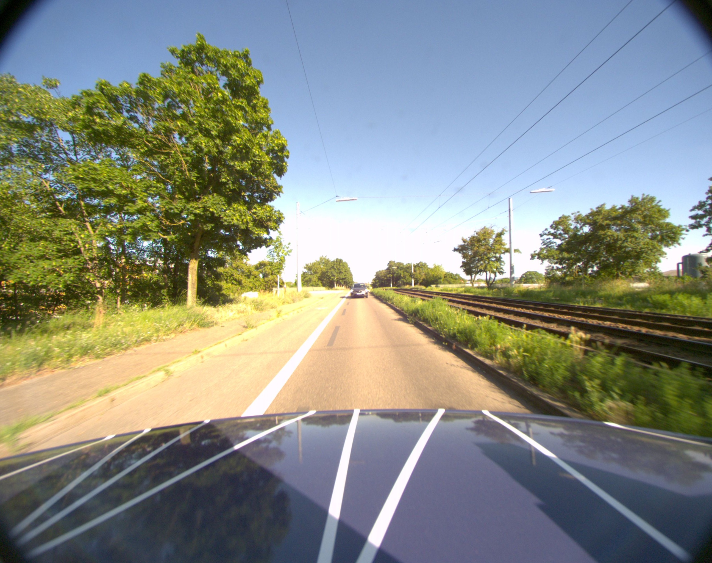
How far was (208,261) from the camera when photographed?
55.4 ft

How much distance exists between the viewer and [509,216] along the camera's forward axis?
29529 mm

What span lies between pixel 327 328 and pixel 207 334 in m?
3.98

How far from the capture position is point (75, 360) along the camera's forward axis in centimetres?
505

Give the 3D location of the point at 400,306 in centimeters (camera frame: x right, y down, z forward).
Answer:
(239, 122, 1376)

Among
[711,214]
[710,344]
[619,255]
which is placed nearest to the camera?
[710,344]

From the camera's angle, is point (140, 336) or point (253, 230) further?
point (253, 230)

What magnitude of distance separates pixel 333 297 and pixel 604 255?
27.7 metres

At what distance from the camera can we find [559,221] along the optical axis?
102 feet

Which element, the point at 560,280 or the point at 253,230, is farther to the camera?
the point at 560,280

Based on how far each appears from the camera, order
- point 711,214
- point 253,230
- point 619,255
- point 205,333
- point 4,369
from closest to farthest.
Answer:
1. point 4,369
2. point 205,333
3. point 253,230
4. point 619,255
5. point 711,214

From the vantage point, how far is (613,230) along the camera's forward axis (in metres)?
23.5

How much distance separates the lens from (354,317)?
12126 mm

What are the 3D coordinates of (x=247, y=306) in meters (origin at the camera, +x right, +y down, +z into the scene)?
(-6.21, 1.27, 14.19)

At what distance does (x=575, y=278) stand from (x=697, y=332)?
28.6 m

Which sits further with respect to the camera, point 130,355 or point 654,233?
point 654,233

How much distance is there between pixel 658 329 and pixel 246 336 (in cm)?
1114

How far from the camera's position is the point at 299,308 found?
16.5 metres

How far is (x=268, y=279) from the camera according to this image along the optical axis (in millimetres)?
33149

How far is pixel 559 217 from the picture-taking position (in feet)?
110

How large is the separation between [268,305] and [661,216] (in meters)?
33.8

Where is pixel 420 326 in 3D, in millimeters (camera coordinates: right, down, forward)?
(2161, 1439, 8553)

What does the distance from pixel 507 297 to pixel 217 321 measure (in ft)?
59.6
